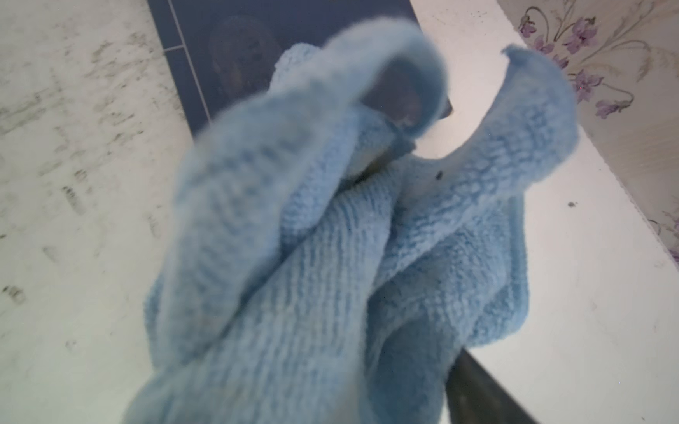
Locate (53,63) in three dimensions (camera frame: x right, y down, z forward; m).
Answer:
(-0.129, -0.062, 0.115)

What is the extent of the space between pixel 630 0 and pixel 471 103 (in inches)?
5.75

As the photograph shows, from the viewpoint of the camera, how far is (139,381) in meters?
0.110

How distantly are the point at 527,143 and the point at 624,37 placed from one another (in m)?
0.239

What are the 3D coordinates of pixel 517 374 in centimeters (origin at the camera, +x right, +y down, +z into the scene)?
(9.9, 8.5, 15.0)

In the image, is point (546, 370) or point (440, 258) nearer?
point (440, 258)

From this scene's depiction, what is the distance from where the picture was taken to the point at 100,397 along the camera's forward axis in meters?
0.107

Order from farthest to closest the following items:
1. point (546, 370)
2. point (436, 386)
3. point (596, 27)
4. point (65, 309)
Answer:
point (596, 27) > point (546, 370) > point (65, 309) > point (436, 386)

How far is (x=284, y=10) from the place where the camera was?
0.131 metres

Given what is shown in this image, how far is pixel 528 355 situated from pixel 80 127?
0.253 metres

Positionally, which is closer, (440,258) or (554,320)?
(440,258)

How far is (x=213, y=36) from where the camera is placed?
0.401 feet

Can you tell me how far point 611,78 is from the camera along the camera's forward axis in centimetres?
21.3

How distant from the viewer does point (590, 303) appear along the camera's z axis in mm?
166

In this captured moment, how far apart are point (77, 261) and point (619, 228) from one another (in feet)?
1.011

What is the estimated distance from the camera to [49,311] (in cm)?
10.6

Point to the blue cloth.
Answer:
(324,257)

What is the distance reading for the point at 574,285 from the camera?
165mm
